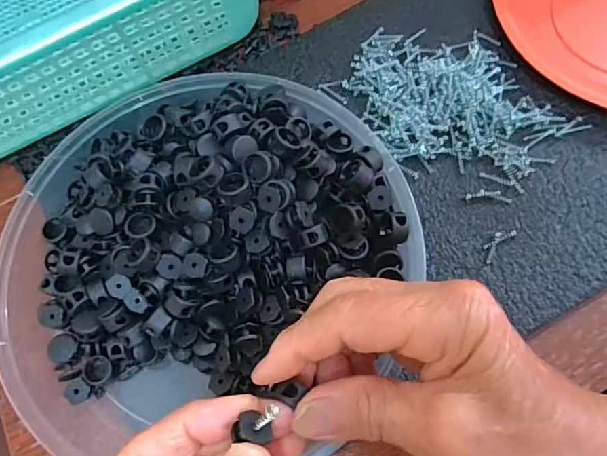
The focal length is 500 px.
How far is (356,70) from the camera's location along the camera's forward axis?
337 mm

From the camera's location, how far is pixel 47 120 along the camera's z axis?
13.35 inches

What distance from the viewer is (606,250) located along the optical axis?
0.281 metres

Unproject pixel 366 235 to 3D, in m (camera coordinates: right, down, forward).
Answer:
(0.034, 0.004, 0.273)

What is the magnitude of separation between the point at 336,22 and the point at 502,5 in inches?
4.40

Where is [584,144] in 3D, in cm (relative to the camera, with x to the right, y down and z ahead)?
(17.1, -5.1, 30.7)

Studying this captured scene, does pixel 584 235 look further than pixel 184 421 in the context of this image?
Yes

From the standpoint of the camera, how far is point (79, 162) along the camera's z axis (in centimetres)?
31.2

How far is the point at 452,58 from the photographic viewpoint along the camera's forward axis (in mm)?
329

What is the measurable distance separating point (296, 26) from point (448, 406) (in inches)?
11.84

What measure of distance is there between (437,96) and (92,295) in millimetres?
241

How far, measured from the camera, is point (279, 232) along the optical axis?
0.254 m

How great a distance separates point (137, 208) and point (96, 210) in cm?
2.6

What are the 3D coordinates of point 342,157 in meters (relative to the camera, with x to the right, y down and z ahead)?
(0.022, -0.041, 0.289)

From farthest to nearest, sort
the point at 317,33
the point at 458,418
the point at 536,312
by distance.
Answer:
1. the point at 317,33
2. the point at 536,312
3. the point at 458,418

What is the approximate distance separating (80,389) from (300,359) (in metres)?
0.160

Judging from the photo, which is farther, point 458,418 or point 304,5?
point 304,5

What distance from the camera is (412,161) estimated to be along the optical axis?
31.3 cm

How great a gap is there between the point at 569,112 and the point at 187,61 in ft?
0.835

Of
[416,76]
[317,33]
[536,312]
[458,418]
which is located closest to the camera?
[458,418]

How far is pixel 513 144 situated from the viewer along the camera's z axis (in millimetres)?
309

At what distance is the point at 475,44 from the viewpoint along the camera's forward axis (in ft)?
1.106

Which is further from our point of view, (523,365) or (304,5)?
(304,5)
